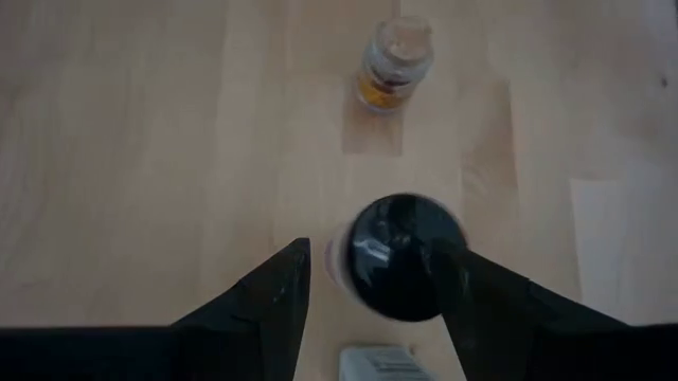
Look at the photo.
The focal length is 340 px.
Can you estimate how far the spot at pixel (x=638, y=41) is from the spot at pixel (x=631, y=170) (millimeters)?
around 118mm

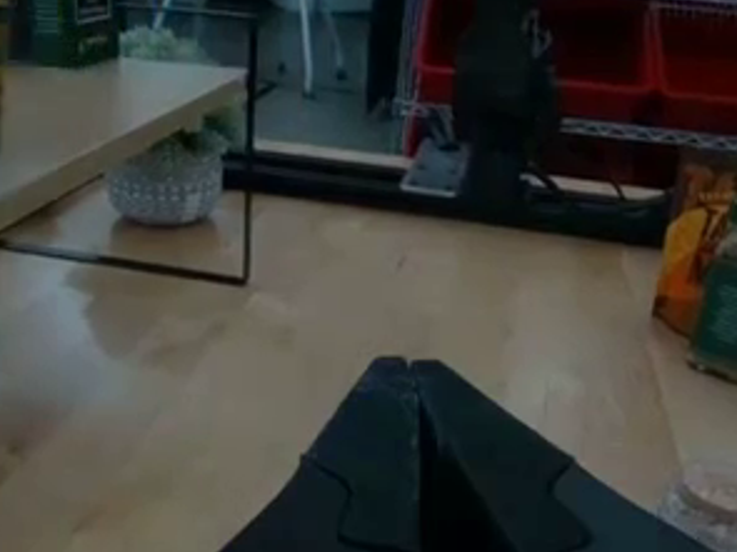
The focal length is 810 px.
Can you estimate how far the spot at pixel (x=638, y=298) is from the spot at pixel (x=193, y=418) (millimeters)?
around 348mm

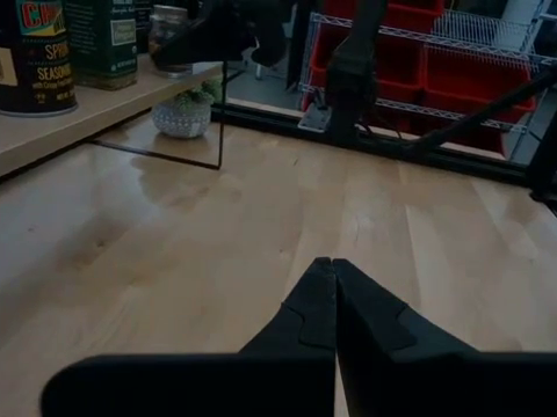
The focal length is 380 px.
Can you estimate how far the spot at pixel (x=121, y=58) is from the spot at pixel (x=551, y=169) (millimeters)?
around 676mm

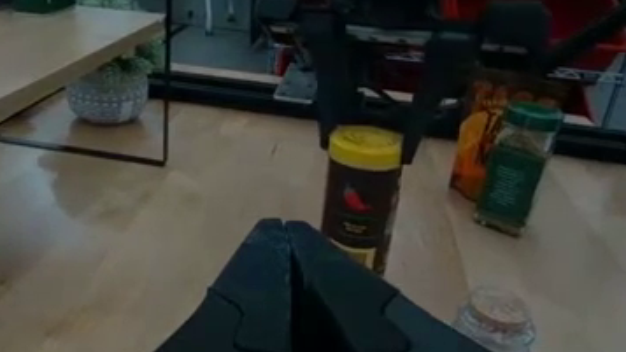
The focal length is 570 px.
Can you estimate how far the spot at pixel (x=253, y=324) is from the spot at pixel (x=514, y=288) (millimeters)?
around 415mm

